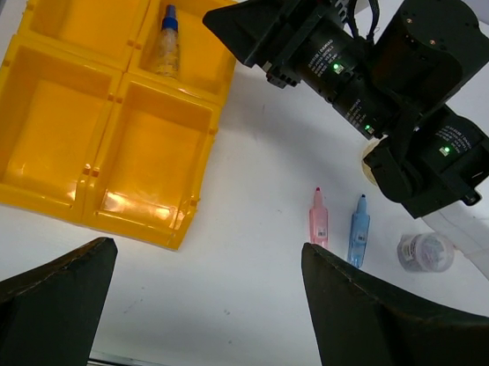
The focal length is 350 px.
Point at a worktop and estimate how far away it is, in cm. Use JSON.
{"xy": [238, 285], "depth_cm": 47.9}
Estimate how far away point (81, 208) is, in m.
0.390
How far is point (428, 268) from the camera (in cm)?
50.4
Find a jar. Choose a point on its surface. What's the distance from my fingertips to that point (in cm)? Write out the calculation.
Where the fingertips would meet: at (206, 247), depth ≈ 14.9 cm
Jar: at (426, 252), depth ≈ 50.9 cm
Ahead = object depth - fingertip depth = 50.9 - 14.9 = 36.0 cm
Right of the fingertips ≈ 31.1 cm
Down from the fingertips ≈ 4.7 cm
Total distance = √(ahead² + right² + down²) = √(36.0² + 31.1² + 4.7²) = 47.8 cm
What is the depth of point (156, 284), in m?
0.453
